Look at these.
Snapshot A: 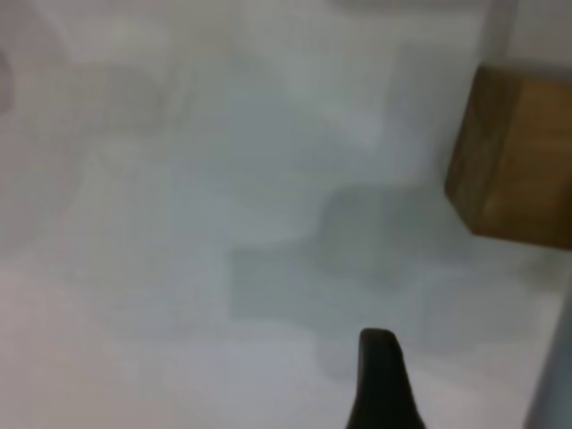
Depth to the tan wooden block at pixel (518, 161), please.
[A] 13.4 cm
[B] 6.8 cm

A

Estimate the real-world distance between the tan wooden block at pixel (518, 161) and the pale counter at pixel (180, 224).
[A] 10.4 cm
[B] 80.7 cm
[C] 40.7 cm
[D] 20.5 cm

A

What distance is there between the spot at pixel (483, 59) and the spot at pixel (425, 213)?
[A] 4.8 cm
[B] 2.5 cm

A

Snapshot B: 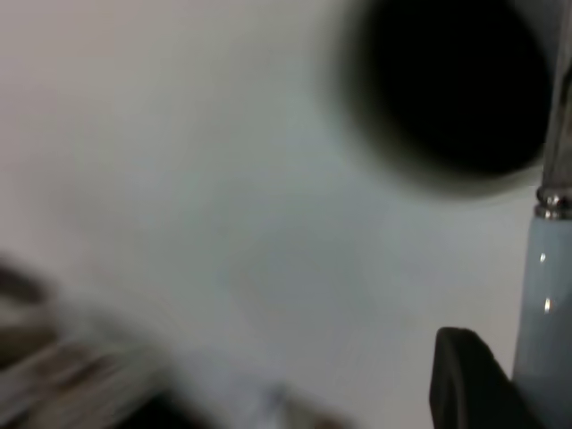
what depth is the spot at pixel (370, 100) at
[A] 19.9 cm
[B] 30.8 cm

B

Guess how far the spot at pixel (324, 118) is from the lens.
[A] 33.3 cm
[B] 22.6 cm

A

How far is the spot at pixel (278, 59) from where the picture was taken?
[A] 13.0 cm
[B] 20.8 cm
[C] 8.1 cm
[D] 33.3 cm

D

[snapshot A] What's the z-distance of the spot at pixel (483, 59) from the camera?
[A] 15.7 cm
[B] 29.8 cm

A

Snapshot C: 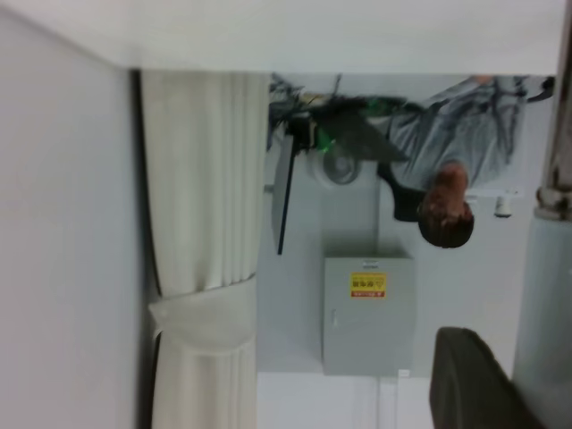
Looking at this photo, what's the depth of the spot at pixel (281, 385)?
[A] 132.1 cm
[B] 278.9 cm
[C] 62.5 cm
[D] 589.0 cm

B

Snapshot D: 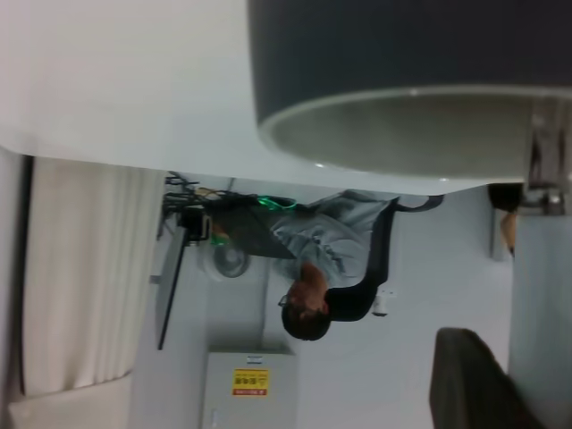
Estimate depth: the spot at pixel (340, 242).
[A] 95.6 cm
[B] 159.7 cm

B

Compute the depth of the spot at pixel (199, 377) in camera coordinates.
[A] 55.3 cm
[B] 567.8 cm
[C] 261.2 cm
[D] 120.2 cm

C

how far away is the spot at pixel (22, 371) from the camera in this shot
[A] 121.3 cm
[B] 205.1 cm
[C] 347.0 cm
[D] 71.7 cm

D

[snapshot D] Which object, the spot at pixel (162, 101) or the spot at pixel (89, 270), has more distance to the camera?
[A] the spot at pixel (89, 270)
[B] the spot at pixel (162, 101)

A

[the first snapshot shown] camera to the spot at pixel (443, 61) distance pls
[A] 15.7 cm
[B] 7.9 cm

A

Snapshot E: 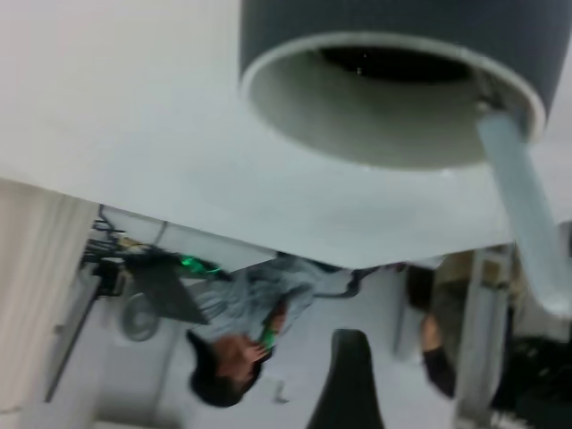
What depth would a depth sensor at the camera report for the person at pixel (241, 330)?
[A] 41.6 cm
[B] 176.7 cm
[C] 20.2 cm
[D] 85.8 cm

B

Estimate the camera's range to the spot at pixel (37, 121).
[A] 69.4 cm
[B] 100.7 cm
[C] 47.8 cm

C

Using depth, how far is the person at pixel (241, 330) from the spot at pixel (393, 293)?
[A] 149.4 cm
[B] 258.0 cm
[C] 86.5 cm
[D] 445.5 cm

A

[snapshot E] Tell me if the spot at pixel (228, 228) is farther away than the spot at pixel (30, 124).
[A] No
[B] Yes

B

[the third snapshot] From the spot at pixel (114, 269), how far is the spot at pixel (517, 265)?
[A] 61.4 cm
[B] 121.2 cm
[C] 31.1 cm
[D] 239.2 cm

D

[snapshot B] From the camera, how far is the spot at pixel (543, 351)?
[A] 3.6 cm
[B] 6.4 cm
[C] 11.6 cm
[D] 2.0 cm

C

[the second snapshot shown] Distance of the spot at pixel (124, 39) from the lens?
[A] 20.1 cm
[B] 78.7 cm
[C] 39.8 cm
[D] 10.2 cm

C

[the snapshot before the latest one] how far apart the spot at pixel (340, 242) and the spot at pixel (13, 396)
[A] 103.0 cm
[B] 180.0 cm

A

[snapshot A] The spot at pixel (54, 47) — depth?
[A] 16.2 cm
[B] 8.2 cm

A

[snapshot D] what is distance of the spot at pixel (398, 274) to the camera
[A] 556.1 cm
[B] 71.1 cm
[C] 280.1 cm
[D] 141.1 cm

C

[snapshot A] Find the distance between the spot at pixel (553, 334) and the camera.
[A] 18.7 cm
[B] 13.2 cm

A

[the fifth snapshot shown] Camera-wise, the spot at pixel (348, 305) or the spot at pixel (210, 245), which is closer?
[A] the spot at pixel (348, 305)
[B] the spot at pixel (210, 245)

B

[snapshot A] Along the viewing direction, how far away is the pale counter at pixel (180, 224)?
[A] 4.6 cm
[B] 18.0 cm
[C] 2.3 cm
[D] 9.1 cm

B

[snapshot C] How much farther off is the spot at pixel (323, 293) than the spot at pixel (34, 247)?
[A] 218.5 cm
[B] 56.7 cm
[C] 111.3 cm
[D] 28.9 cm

A

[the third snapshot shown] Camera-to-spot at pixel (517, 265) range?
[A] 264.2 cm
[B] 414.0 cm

A

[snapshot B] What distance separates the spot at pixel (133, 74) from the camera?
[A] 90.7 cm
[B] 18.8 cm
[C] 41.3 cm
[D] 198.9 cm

C

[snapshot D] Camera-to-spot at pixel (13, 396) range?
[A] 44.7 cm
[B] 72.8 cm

B

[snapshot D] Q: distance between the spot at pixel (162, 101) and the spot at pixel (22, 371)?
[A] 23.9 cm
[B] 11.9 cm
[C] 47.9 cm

C

